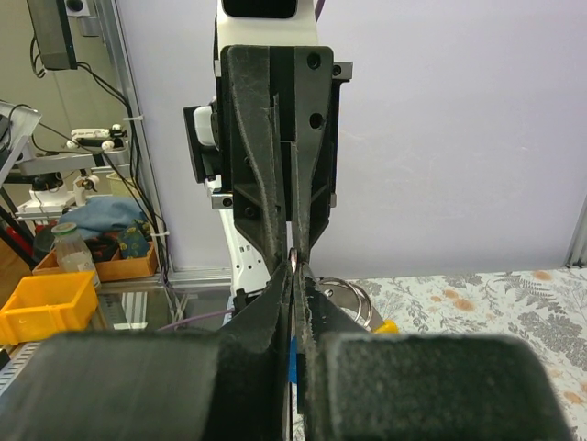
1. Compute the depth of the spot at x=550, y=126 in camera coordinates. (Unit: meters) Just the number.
0.759
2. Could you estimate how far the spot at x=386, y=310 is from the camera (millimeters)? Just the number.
727
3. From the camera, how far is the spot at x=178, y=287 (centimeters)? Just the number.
84.8
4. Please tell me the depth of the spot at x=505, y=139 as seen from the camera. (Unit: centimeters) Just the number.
76.9
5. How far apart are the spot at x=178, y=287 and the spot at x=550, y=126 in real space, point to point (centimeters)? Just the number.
90.2
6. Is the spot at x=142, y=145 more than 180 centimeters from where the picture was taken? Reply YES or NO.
NO
